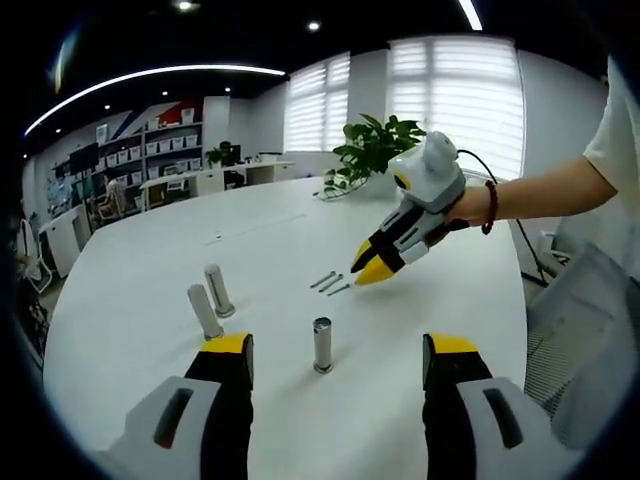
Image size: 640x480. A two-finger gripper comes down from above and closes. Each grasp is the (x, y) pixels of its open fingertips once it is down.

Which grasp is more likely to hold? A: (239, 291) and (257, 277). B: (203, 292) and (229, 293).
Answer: B

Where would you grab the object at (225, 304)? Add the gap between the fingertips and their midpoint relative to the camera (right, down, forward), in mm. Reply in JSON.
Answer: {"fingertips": [[204, 288], [231, 291]], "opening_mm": 39, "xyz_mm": [-136, 53, 216]}

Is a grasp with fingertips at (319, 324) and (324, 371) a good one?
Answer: Yes

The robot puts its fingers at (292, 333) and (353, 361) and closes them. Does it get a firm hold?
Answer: Yes

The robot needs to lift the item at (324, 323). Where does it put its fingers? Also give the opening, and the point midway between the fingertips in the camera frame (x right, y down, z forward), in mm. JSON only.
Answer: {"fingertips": [[299, 347], [343, 346]], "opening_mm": 37, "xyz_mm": [-10, 86, 161]}

